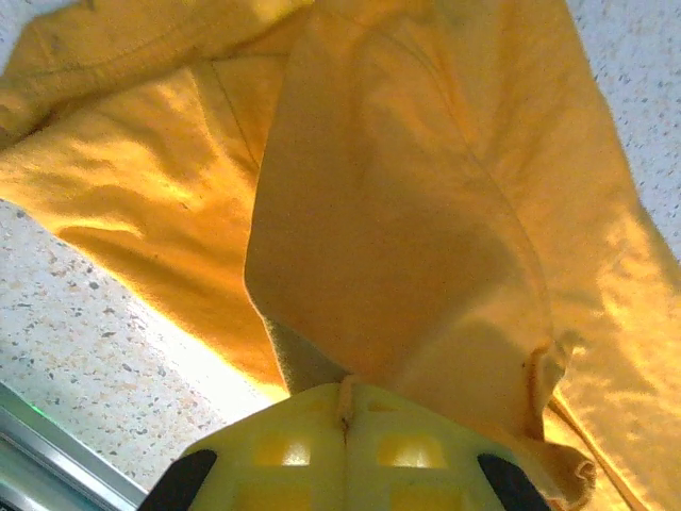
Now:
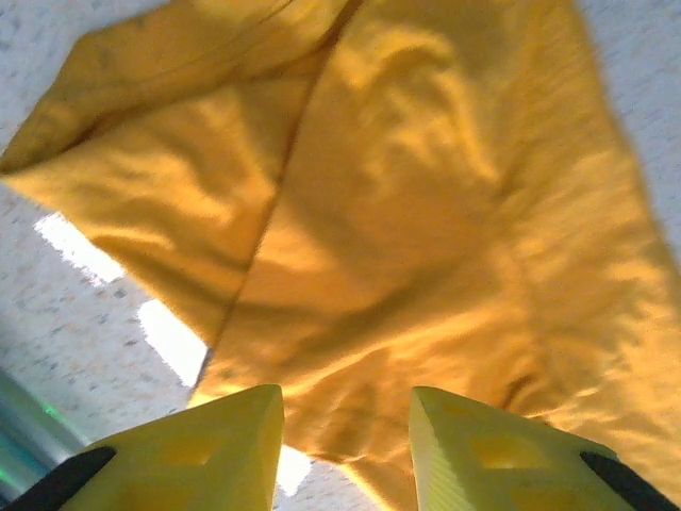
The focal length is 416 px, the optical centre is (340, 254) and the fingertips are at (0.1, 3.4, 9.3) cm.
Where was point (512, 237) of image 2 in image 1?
[511, 201]
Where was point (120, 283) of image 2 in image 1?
[92, 275]
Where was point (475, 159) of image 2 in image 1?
[464, 121]
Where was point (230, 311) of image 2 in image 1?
[209, 297]
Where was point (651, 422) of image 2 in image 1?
[643, 379]
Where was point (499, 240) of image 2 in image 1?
[500, 205]
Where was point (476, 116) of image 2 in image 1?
[460, 75]
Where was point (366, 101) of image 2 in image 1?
[346, 74]
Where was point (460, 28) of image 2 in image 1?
out of view
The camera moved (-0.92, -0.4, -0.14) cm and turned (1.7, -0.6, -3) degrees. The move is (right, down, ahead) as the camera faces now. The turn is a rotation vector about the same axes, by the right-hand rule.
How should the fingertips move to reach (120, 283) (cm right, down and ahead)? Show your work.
In image 1: (92, 275)
Lens distortion: small
Without the rotation = (92, 275) rotated by (-1.7, 0.6, 3) degrees = (96, 274)
Shift in x = 96 - 120 = -24 px
Pixels from centre = 96 - 340 = -244 px
Depth = (focal length · move right - pixels from centre · move ahead) / shift = (416 · (-0.92) - (-244) · (-0.14)) / (-24) = (-382.72 - 34.16) / (-24) = -416.88 / (-24) = 17.4 cm
Right of the camera = (x - centre x) · depth / focal length = (120 - 340) · 17.4 / 416 = -9.2 cm
Down from the camera = (y - centre y) · depth / focal length = (283 - 254) · 17.4 / 416 = 1.2 cm
From the fingertips = (right, down, depth) - fingertips = (-9.2, 1.2, 17.4) - (0.1, 3.4, 9.3) = (-9.3, -2.2, 8.1) cm
Between the fingers? no
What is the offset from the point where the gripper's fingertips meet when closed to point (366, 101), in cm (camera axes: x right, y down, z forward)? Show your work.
In image 1: (346, 74)
Lens distortion: small
Without the rotation = (346, 74) rotated by (-1.7, 0.6, 3) degrees = (359, 89)
Shift in y = 89 - 101 = -12 px
Pixels from centre = 89 - 254 = -165 px
Depth = (focal length · move down - pixels from centre · move ahead) / shift = (416 · (-0.4) - (-165) · (-0.14)) / (-12) = (-166.4 - 23.1) / (-12) = -189.5 / (-12) = 15.8 cm
Right of the camera = (x - centre x) · depth / focal length = (366 - 340) · 15.8 / 416 = 1.0 cm
Down from the camera = (y - centre y) · depth / focal length = (101 - 254) · 15.8 / 416 = -5.8 cm
From the fingertips = (right, down, depth) - fingertips = (1.0, -5.8, 15.8) - (0.1, 3.4, 9.3) = (0.9, -9.2, 6.5) cm
Between the fingers? no
